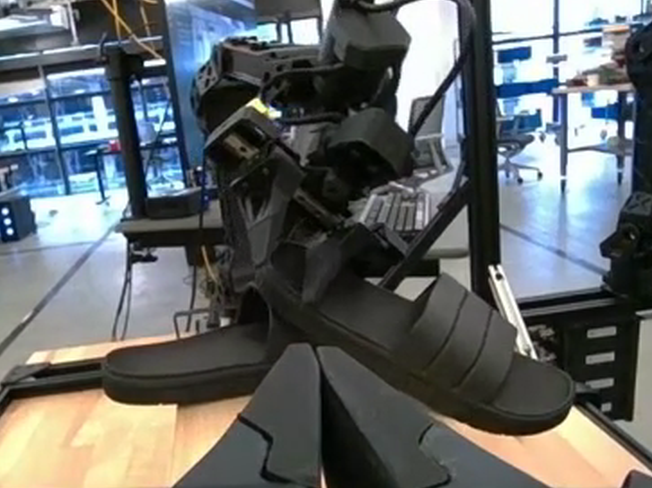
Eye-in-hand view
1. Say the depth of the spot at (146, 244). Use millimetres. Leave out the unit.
1297
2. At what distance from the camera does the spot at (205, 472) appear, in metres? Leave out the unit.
0.060
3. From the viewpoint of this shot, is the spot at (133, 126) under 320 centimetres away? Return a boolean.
True
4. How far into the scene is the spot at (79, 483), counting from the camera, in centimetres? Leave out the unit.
60.3
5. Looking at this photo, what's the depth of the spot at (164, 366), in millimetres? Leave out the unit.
473
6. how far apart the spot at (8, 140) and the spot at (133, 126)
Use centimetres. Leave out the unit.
450.9
